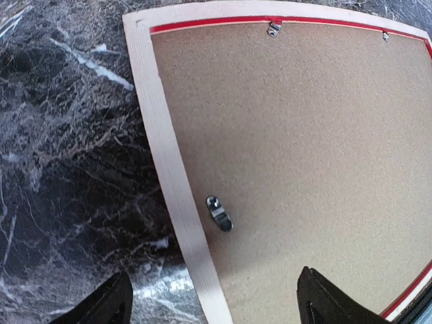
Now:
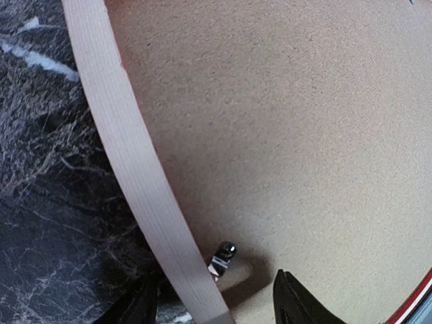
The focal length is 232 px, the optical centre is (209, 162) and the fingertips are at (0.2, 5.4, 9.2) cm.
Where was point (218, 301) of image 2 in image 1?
[207, 254]
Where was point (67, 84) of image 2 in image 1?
[125, 91]
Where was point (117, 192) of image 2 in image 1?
[149, 163]
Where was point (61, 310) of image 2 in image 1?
[86, 255]
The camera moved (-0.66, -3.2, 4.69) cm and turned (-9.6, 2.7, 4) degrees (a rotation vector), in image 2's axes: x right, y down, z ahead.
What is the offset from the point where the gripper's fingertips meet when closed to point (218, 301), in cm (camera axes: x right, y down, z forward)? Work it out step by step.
In image 1: (207, 254)
Lens distortion: too large to triangulate
Estimated depth ≈ 8.7 cm
Right of the camera ≈ 0.4 cm
Down from the camera ≈ 5.9 cm
Offset = (right, down, depth) - fingertips = (0.4, 5.9, 8.7) - (0.2, 5.4, 9.2) = (0.2, 0.5, -0.5) cm
Would the fingertips close on that exact spot? yes
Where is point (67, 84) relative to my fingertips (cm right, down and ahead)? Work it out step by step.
In image 1: (125, 91)
Lens distortion: too large to triangulate
Estimated depth ≈ 8.0 cm
Right of the camera ≈ -5.9 cm
Down from the camera ≈ -3.3 cm
Offset = (right, down, depth) - fingertips = (-5.9, -3.3, 8.0) - (0.2, 5.4, 9.2) = (-6.1, -8.7, -1.2) cm
Would the fingertips close on that exact spot? no
